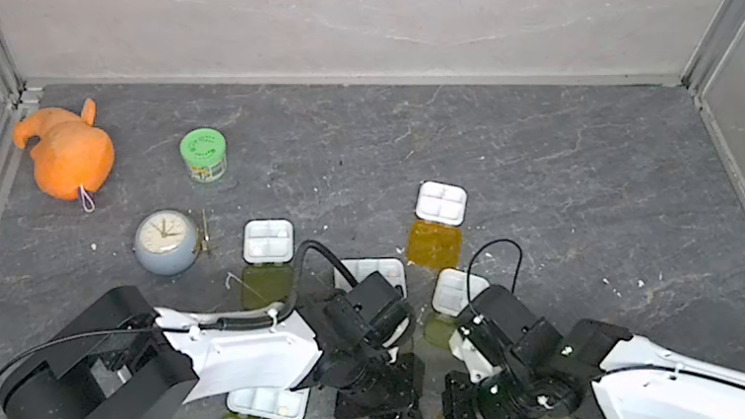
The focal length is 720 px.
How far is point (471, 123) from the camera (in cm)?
117.8
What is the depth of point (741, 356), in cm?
92.7
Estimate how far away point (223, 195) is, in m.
1.092
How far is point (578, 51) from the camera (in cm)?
122.3
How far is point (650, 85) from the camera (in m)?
1.257
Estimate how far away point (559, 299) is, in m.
0.976
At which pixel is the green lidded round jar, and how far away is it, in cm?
(203, 150), 107.8 cm
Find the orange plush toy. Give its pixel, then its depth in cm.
(72, 155), 103.0 cm
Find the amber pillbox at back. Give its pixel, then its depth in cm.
(435, 238), 104.0 cm
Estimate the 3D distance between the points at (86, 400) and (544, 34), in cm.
96.2
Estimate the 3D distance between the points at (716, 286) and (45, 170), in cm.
95.4
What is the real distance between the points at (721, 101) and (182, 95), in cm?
93.7
